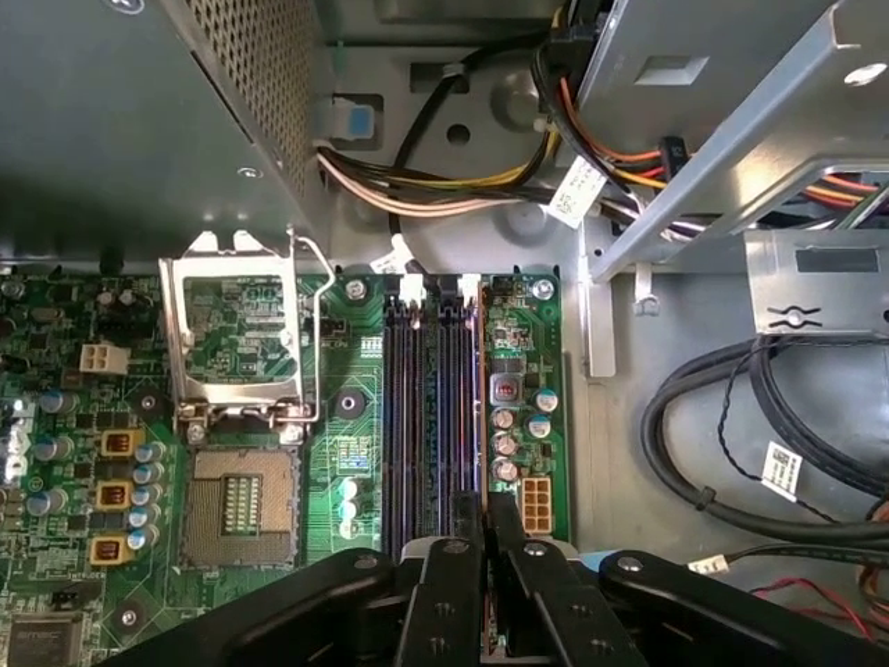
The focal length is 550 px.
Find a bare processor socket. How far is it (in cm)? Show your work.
Location: (239, 498)
Edges: (239, 564), (242, 450)
Span in the image = sqrt((242 - 239)^2 + (564 - 450)^2) = 114 px
Actual span ≈ 4.0 cm
Depth = focal length * actual span / span in the image = 550 * 4.0 / 114 = 19.3 cm
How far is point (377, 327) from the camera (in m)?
0.210
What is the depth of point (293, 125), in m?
0.174
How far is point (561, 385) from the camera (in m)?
0.208
